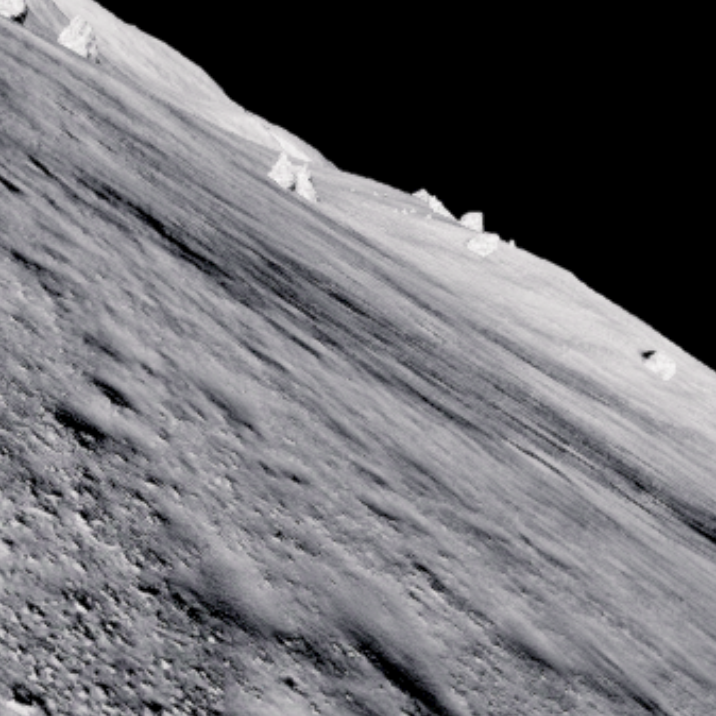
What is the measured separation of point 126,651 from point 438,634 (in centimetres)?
357

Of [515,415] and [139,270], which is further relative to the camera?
[515,415]

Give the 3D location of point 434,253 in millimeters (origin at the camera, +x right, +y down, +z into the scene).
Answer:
(7839, -11533, 80060)

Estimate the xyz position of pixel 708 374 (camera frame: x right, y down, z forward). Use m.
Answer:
(39.76, 2.30, 88.99)

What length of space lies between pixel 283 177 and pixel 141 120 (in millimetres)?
22874

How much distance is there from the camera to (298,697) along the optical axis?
14.6ft

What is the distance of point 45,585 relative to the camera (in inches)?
151

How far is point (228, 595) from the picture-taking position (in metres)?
4.96

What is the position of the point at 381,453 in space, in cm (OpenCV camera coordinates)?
(29, 150, 1075)

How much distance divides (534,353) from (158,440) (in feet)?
171

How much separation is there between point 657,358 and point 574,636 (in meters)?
75.1

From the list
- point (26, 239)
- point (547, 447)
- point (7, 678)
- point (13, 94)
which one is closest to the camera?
point (7, 678)

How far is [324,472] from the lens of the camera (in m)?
8.51

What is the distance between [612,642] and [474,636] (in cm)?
327

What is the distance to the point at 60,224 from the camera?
37.7ft

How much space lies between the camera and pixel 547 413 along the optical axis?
30.5m

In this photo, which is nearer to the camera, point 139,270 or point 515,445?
point 139,270

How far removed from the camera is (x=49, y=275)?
28.9ft

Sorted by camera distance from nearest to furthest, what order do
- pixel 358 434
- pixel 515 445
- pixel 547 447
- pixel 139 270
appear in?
pixel 358 434 → pixel 139 270 → pixel 515 445 → pixel 547 447

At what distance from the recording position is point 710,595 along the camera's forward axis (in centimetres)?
1592

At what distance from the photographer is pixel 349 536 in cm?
729

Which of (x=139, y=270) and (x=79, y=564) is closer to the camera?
(x=79, y=564)

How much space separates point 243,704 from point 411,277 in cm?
5583
